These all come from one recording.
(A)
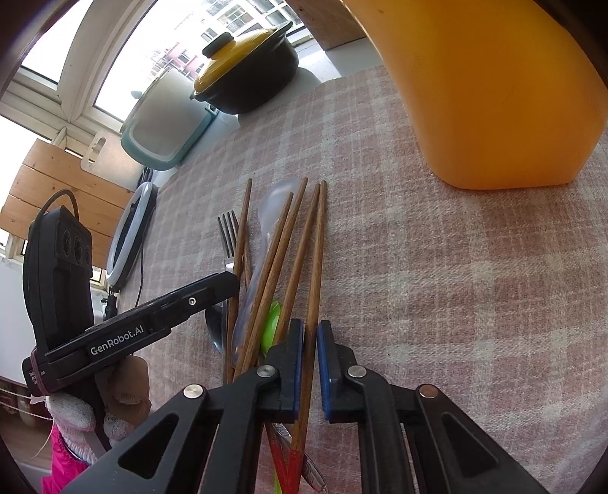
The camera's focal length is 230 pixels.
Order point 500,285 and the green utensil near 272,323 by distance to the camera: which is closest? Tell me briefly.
The nearer to the camera, of point 500,285 and the green utensil near 272,323, is point 500,285.
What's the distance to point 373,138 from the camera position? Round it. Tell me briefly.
In this image, the depth of point 373,138 is roughly 0.15 m.
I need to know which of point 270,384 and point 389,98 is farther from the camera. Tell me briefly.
Out of point 270,384 and point 389,98, the one further from the camera is point 389,98.
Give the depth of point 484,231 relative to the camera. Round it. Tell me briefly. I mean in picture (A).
The range from the camera to point 484,231 is 0.10 m.
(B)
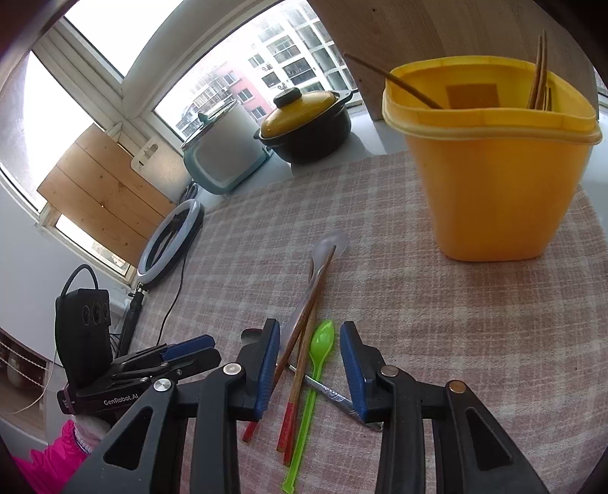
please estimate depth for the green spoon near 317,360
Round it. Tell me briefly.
The z-distance from the camera to the green spoon near 317,360 is 0.19 m.
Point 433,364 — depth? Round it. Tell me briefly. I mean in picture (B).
Along the camera's viewing axis, point 433,364 is 0.15 m out.
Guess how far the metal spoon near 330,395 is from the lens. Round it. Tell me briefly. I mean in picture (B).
The metal spoon near 330,395 lies at roughly 0.17 m from the camera.
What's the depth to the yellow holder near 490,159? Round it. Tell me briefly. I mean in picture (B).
Measured from the camera, the yellow holder near 490,159 is 0.08 m away.
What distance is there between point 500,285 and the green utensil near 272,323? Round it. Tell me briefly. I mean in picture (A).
A straight line from point 500,285 to the green utensil near 272,323 would be 0.13 m long.
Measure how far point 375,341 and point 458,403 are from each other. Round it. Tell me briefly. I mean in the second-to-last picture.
The distance of point 375,341 from point 458,403 is about 0.06 m.
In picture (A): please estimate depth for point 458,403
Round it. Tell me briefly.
From where the picture was taken, point 458,403 is about 0.08 m away.
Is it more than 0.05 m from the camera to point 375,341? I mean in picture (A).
yes
